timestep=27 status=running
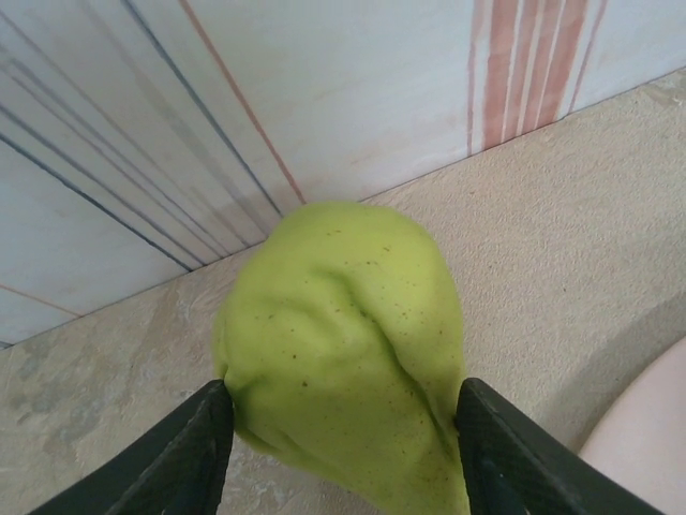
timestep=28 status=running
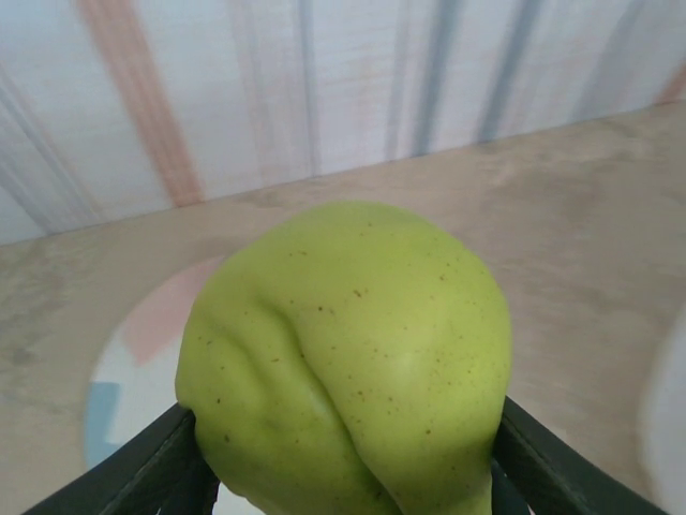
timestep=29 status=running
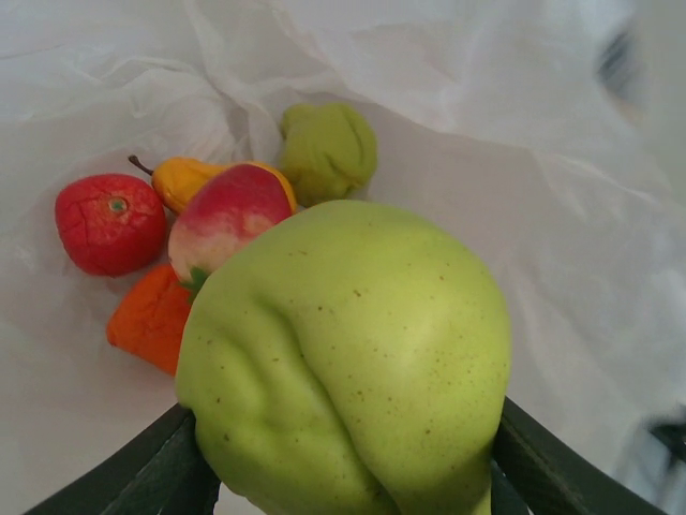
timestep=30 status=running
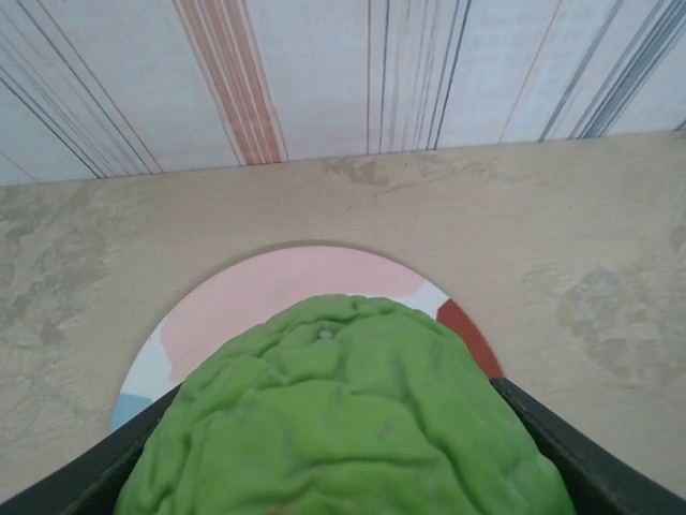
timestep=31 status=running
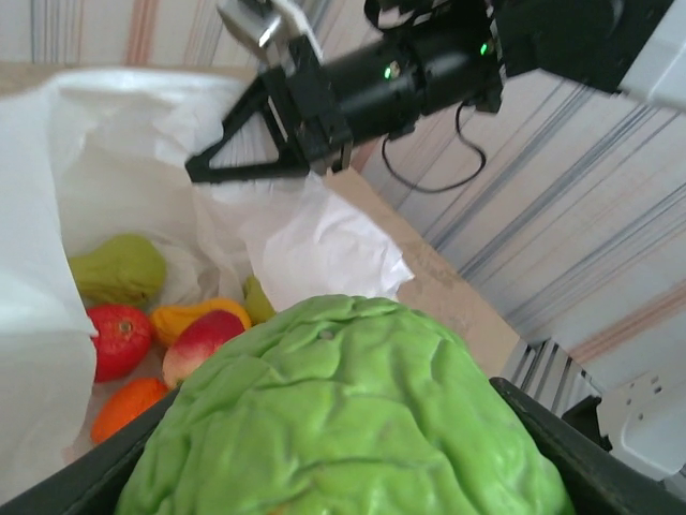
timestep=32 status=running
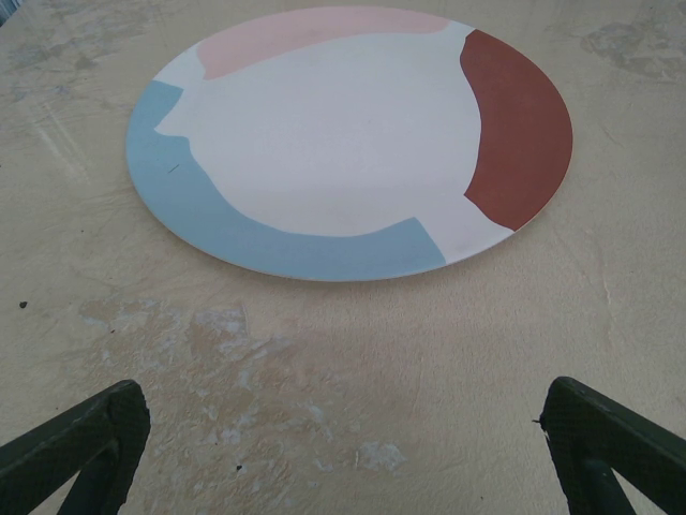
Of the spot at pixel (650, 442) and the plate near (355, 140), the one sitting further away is the plate near (355, 140).
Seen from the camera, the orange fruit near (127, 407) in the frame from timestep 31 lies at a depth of 29 cm.
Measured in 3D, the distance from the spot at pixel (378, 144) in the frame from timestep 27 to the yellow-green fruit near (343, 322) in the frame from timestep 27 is 8 cm.
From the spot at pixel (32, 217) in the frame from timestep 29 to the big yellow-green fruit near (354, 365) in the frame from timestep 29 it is 29 cm.
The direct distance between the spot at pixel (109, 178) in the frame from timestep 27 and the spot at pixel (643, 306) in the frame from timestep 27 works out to 16 cm.
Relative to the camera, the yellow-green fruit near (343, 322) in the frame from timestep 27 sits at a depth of 8 cm.
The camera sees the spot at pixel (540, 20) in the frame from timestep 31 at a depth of 21 cm.
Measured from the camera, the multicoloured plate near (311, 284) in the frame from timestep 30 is 30 cm away.
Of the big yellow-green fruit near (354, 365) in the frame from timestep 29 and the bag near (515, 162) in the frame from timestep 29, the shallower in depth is the big yellow-green fruit.
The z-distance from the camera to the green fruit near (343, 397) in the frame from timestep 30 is 7 cm.
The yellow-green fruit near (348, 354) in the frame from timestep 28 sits 7 cm from the camera.
